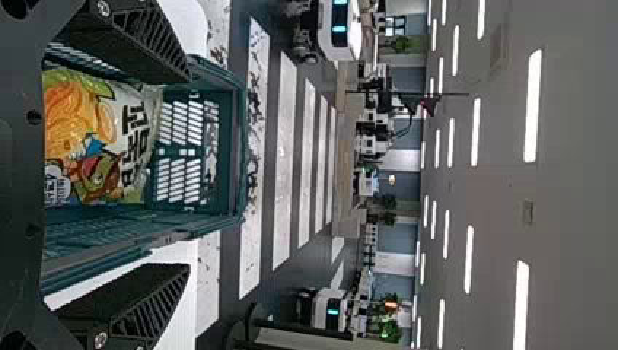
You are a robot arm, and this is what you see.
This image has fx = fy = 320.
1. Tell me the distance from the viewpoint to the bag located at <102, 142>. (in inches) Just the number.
13.6
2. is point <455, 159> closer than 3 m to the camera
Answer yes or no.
no
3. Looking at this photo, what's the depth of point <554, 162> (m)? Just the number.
3.062
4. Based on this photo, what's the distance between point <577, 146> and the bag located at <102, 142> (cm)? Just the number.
348.8
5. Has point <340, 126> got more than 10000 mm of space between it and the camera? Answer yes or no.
no
